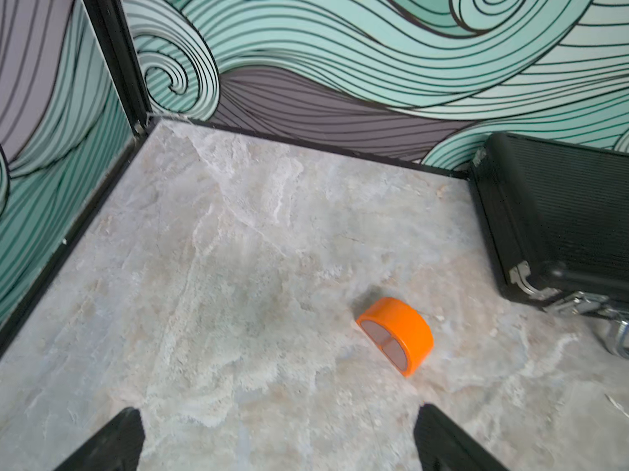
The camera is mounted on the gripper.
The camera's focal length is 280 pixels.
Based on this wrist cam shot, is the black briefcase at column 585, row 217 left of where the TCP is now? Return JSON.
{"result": false}

